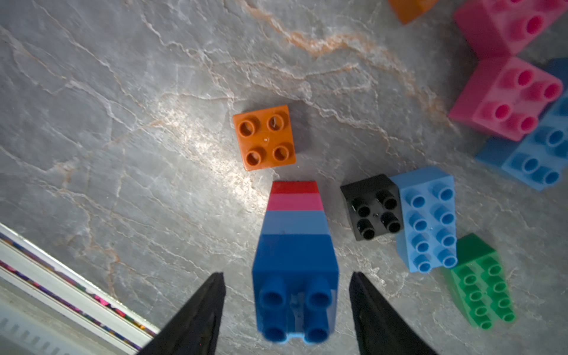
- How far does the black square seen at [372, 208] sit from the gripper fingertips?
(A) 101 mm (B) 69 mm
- B
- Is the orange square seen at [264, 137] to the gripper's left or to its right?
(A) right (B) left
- B
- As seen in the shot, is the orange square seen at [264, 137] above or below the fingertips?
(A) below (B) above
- B
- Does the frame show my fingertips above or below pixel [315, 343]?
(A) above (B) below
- A
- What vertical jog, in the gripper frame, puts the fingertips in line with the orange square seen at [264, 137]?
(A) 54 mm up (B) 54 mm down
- A
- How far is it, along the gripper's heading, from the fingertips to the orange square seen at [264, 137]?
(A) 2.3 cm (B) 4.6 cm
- B
